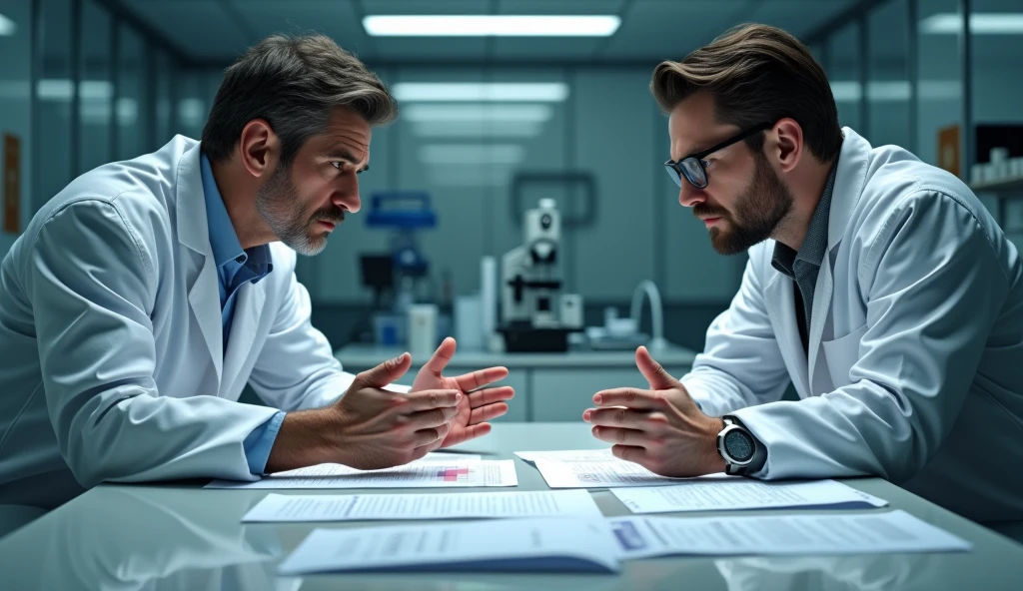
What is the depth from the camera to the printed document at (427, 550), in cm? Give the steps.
Opposite edges: (298, 546), (616, 544)
Physical size across the line of sight ≈ 29.8 cm
Size in the image = sqrt((616 - 298)^2 + (546 - 544)^2) = 318 px
Focal length ≈ 750 px
Distance from the camera = focal length * physical size / size in the image = 750 * 29.8 / 318 = 70.3 cm
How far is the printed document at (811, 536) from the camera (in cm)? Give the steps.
Opposite edges: (615, 538), (948, 532)
Physical size across the line of sight ≈ 33.7 cm
Size in the image = sqrt((948 - 615)^2 + (538 - 532)^2) = 333 px
Distance from the camera = focal length * physical size / size in the image = 750 * 33.7 / 333 = 75.9 cm
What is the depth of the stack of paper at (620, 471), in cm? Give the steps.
Opposite edges: (541, 476), (730, 476)
Physical size across the line of sight ≈ 27.9 cm
Size in the image = 730 - 541 = 189 px
Distance from the camera = focal length * physical size / size in the image = 750 * 27.9 / 189 = 110.7 cm
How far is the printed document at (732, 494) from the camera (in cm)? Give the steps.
Opposite edges: (618, 499), (865, 492)
Physical size across the line of sight ≈ 30.2 cm
Size in the image = sqrt((865 - 618)^2 + (499 - 492)^2) = 247 px
Distance from the camera = focal length * physical size / size in the image = 750 * 30.2 / 247 = 91.7 cm
